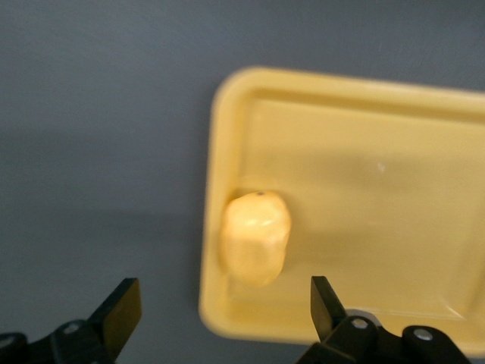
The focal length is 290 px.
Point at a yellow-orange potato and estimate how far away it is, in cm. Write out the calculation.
Pixel: (255, 238)
Endpoints: (248, 284), (260, 192)
Span in pixels = √((260 - 248)² + (284 - 192)²) = 93 px
True span ≈ 8.6 cm
Depth = focal length × true span / span in pixels = 290 × 8.6 / 93 = 26.8 cm
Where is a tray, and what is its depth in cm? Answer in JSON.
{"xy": [395, 227], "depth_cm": 30.3}
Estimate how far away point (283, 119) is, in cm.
27.1
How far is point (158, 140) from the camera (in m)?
0.279
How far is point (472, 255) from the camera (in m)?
0.313
